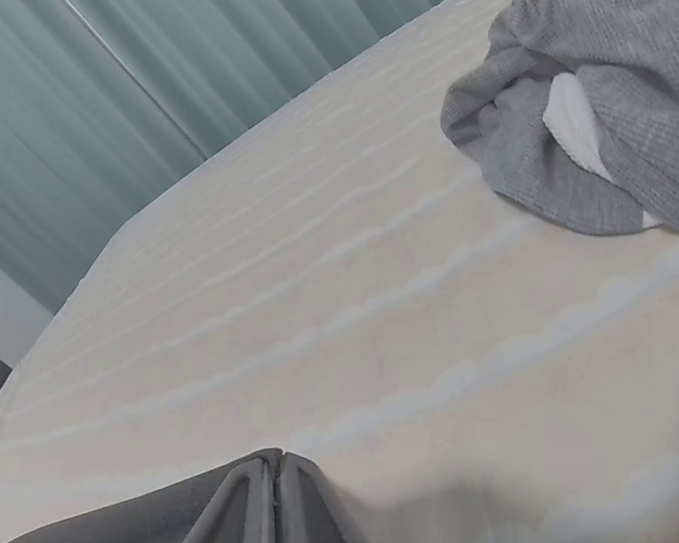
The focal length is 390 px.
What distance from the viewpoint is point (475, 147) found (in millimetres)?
300

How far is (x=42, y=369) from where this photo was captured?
629 mm

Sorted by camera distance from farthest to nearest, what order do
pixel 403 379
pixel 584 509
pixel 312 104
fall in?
1. pixel 312 104
2. pixel 403 379
3. pixel 584 509

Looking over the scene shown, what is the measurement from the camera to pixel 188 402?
0.286 m

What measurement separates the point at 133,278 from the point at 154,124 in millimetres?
946

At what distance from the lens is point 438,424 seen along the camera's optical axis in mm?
171

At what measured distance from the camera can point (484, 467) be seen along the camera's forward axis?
0.146 metres

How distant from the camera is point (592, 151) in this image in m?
0.188

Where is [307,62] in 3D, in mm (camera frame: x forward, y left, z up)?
(1218, 89, 703)

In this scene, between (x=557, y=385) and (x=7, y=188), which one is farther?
(x=7, y=188)

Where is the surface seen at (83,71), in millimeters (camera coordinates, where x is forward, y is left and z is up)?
(1193, 969, 791)

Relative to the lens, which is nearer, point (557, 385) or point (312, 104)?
point (557, 385)

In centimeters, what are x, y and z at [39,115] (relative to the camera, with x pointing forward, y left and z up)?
(128.7, 126.8, 68.6)

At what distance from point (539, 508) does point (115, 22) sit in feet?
5.320

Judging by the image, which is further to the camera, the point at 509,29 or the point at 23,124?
the point at 23,124

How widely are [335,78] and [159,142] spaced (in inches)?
33.39

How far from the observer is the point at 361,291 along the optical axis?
0.879 feet

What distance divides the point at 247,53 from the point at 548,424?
137.5 cm

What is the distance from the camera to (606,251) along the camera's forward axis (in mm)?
181

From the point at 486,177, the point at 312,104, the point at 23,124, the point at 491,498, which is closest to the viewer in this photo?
the point at 491,498

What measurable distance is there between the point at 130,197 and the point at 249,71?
0.785 meters

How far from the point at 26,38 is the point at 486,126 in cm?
175.8

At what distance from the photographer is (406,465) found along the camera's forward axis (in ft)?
0.539
